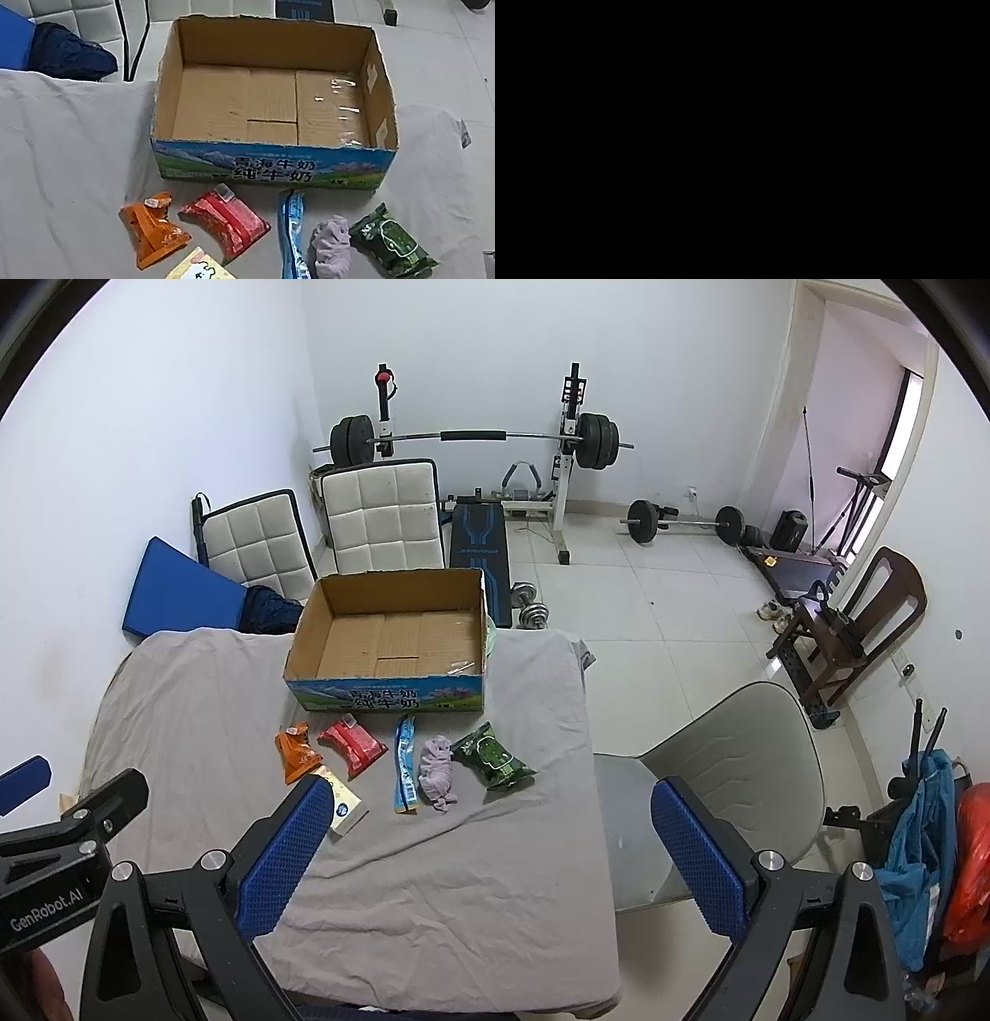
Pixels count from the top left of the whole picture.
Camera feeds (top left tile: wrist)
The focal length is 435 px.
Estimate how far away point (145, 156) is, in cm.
65.4
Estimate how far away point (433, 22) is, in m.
1.941
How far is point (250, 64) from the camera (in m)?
0.694
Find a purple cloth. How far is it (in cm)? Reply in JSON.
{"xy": [332, 255], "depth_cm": 55.1}
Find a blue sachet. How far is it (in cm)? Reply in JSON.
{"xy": [294, 252], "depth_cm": 55.2}
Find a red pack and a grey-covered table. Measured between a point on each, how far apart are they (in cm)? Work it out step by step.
Red pack: pixel (225, 223), depth ≈ 57.2 cm
Grey-covered table: pixel (3, 187), depth ≈ 62.9 cm
Offset across the image ≈ 34.6 cm
Depth offset = 62.9 - 57.2 = 5.7 cm
Straight-line distance = sqrt(offset across the image^2 + depth offset^2) = sqrt(34.6^2 + 5.7^2) = 35.1 cm
